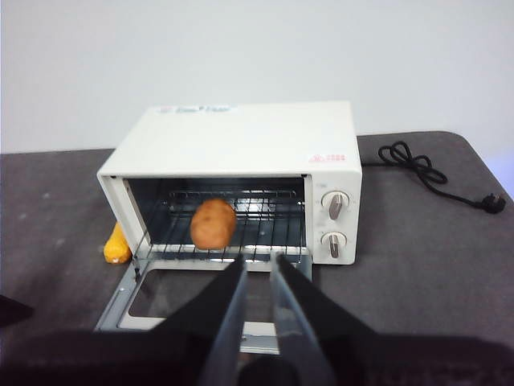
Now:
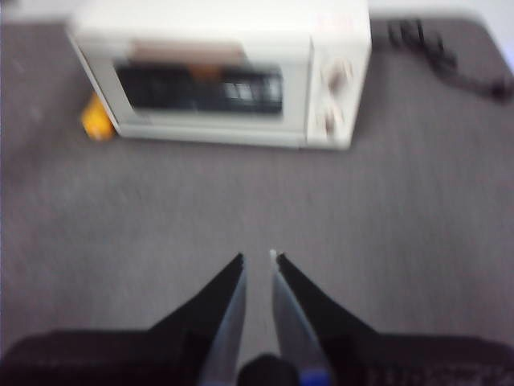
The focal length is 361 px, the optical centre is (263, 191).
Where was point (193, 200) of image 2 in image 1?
hidden
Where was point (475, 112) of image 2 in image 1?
[470, 222]
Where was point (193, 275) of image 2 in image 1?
out of view
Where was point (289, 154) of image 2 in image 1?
hidden
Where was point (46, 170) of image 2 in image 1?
[65, 299]
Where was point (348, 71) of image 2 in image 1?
[344, 198]
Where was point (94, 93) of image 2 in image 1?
[114, 220]
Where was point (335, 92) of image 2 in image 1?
[335, 216]
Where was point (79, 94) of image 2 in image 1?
[100, 221]
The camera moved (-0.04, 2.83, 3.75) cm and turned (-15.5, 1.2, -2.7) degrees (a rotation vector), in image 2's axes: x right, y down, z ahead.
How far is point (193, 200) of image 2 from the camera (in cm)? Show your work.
Match in image 1: hidden, so can't triangulate
Depth by eye ~ 52.3 cm
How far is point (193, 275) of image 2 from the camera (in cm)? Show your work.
Match in image 1: out of view, so can't triangulate
Depth by eye ~ 45.5 cm
